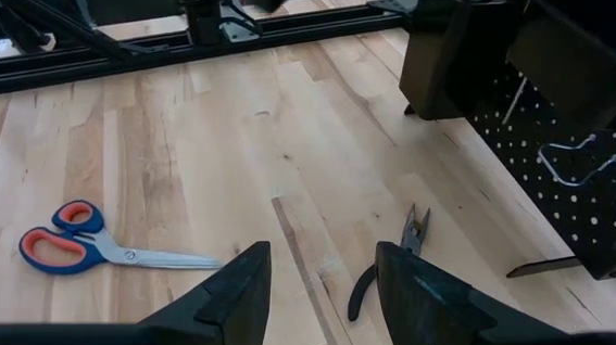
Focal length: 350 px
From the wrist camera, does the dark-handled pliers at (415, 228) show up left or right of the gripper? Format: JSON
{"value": "right"}
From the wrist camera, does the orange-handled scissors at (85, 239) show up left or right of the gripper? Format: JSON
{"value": "left"}
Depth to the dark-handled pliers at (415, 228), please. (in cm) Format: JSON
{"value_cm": 36.5}
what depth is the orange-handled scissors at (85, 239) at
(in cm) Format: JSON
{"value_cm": 34.8}
